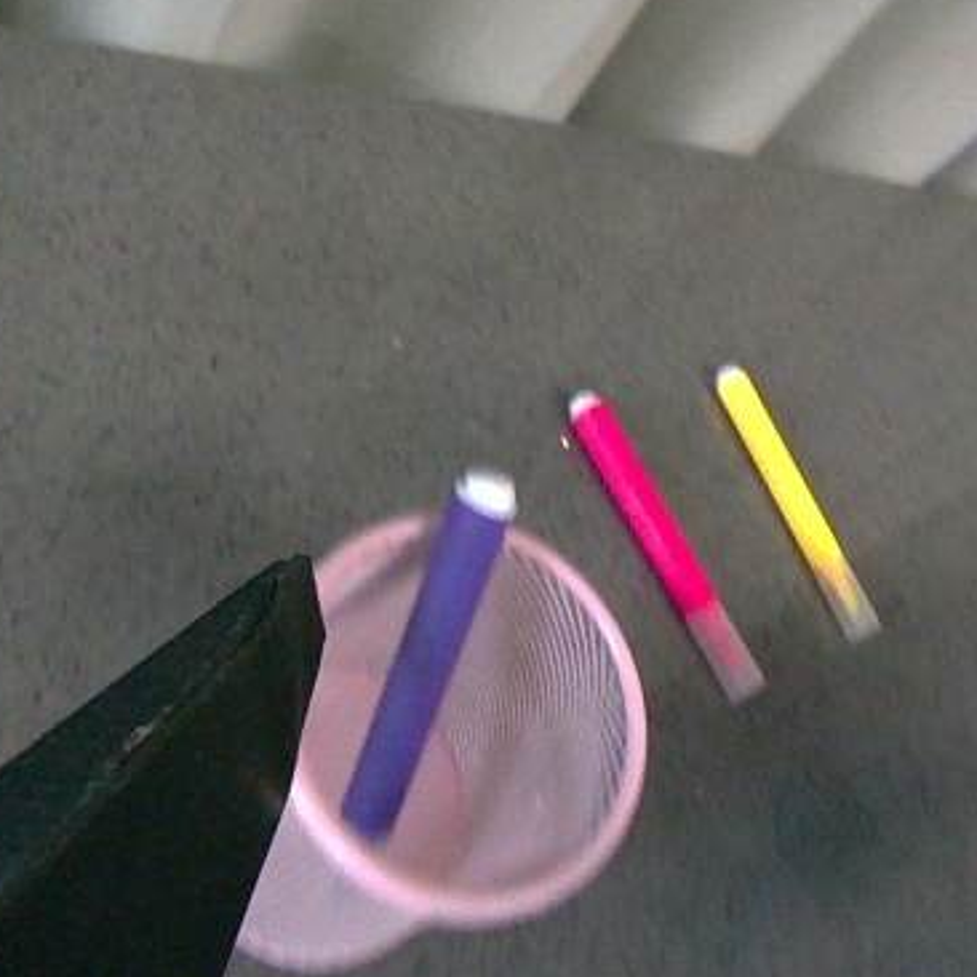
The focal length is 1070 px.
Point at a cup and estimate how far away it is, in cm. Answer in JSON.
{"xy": [457, 794], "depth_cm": 31.5}
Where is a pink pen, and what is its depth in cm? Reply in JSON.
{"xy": [658, 535], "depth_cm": 41.9}
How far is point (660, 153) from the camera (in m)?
0.604
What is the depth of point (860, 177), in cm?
72.1
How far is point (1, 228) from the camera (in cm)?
34.9
